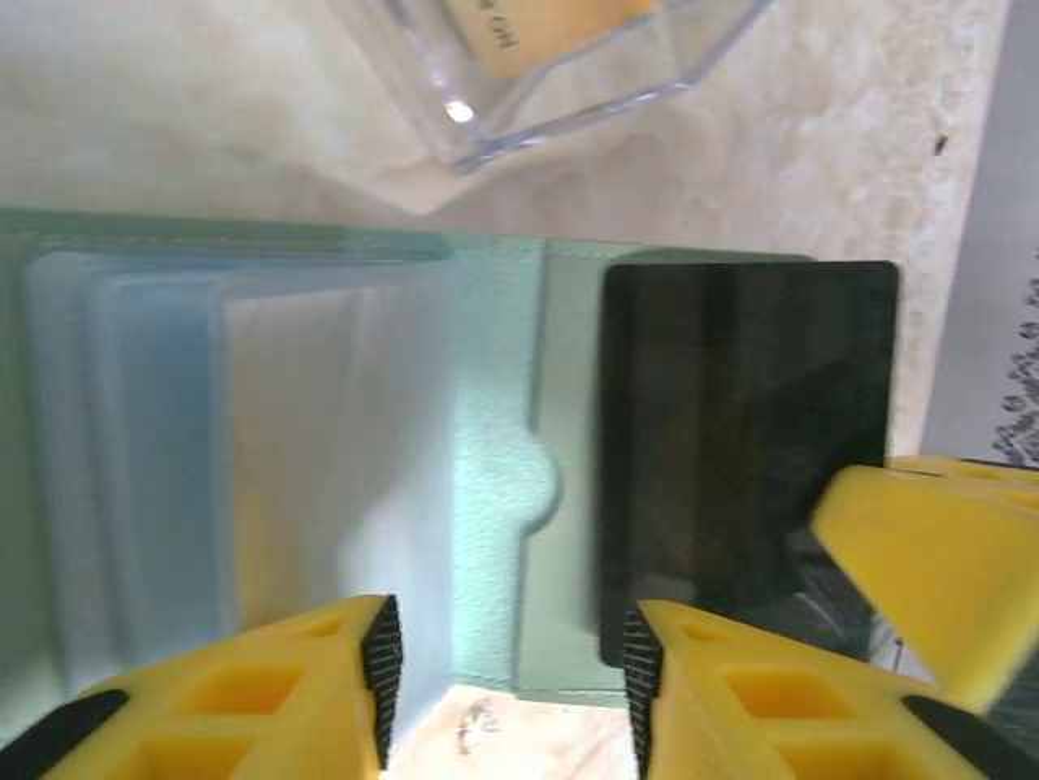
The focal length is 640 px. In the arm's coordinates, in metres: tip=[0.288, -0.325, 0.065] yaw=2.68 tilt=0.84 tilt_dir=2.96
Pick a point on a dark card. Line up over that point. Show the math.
Dark card: pixel (739, 424)
Where the gripper would land: (334, 527)
Gap right in the picture ≈ 0.060 m
Gap up in the picture ≈ 0.020 m
Picture right, in the arm's axes = (cos(yaw), sin(yaw)) = (cos(2.68), sin(2.68)) = (-0.895, 0.445)
Picture up, in the arm's axes = (-sin(yaw), cos(yaw)) = (-0.445, -0.895)
Move = gap right * picture right + gap up * picture up = 0.060 * (-0.895, 0.445) + 0.020 * (-0.445, -0.895) = (-0.063, 0.009) m
New position = tip + move = (0.288, -0.325) + (-0.063, 0.009) = (0.225, -0.316) m
Length of the move = sqrt((-0.063)^2 + 0.009^2) = 0.064 m
Lined up to begin with (within 0.02 m)? 0.064 >= 0.02, so no
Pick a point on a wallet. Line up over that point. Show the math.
Wallet: pixel (497, 374)
Where the gripper would land: (334, 527)
Gap right in the picture ≈ 0.039 m
Gap up in the picture ≈ 0.026 m
Picture right, in the arm's axes = (cos(yaw), sin(yaw)) = (cos(2.68), sin(2.68)) = (-0.895, 0.445)
Picture up, in the arm's axes = (-sin(yaw), cos(yaw)) = (-0.445, -0.895)
Move = gap right * picture right + gap up * picture up = 0.039 * (-0.895, 0.445) + 0.026 * (-0.445, -0.895) = (-0.046, -0.006) m
New position = tip + move = (0.288, -0.325) + (-0.046, -0.006) = (0.242, -0.331) m
Length of the move = sqrt((-0.046)^2 + (-0.006)^2) = 0.046 m
Lined up to begin with (within 0.02 m)? 0.046 >= 0.02, so no
